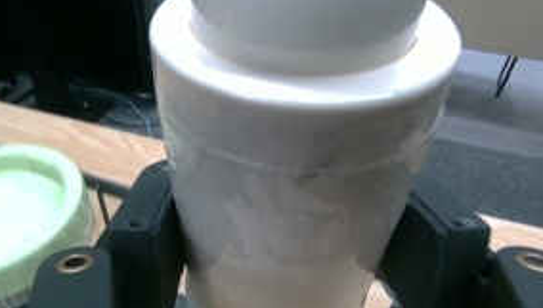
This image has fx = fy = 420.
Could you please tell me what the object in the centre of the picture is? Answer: A white, marble-patterned bottle.
What's the straight distance from the surface at x=69, y=79 over to the white-capped bottle located at x=299, y=163? No need to be exact. Answer in a sentence. Answer: The direct distance between the surface at x=69, y=79 and the white-capped bottle located at x=299, y=163 works out to 1625 mm.
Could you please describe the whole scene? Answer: A white bottle with a grey marbled pattern is held between the black jaws of a gripper. A round, pale green object is at the left, near a light wooden surface. Behind them are a grey carpeted floor and some dark equipment.
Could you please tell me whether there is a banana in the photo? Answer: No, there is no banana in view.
Which one's nearer, the white-capped bottle located at x=299, y=163 or the surface at x=4, y=286? Answer in a sentence. Answer: Of the white-capped bottle located at x=299, y=163 and the surface at x=4, y=286, the one in front from the camera's view is the white-capped bottle located at x=299, y=163.
